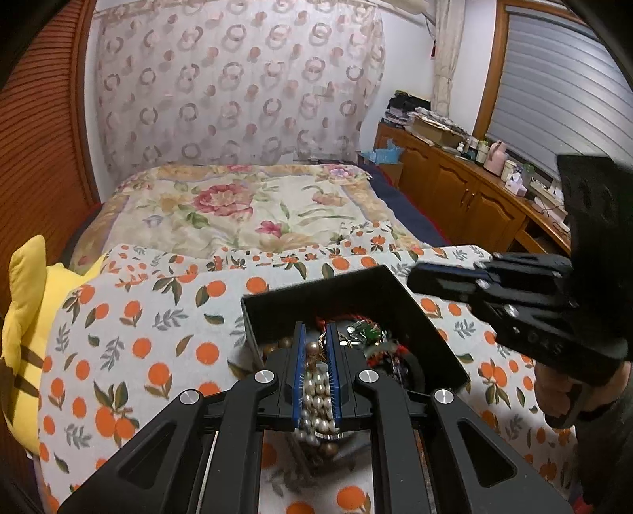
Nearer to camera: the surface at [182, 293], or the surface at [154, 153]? The surface at [182, 293].
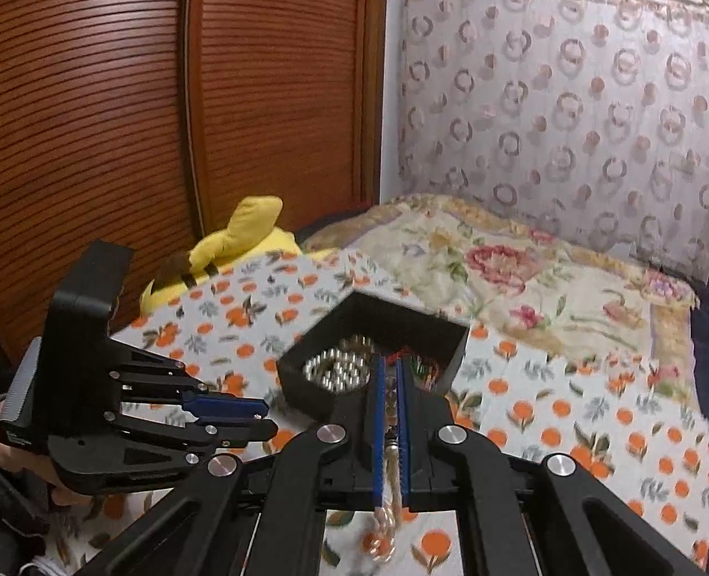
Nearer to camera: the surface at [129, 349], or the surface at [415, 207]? The surface at [129, 349].
